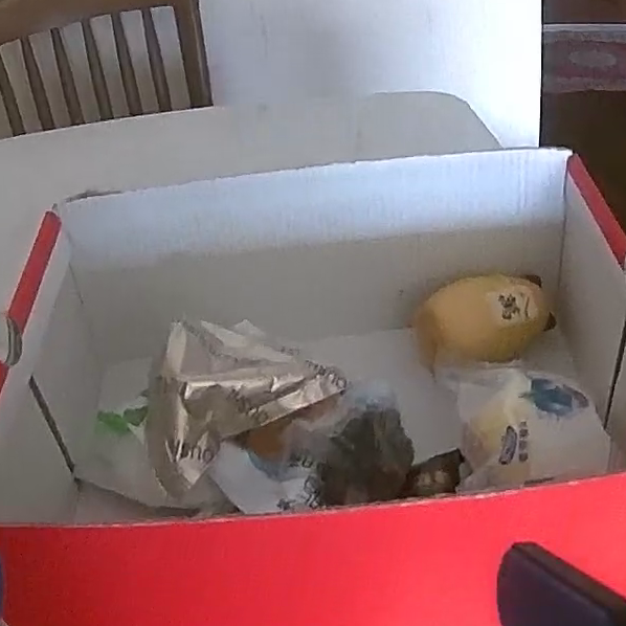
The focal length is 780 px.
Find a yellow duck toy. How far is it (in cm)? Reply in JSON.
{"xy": [487, 317], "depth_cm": 38.1}
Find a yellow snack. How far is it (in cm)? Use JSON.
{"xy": [534, 427], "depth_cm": 30.2}
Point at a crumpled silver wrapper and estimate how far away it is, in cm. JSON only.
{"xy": [230, 406], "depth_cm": 32.7}
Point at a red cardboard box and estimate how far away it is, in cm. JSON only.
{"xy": [335, 584], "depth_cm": 26.1}
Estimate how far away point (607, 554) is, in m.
0.252
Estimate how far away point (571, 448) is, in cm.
29.6
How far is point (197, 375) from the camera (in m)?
0.325
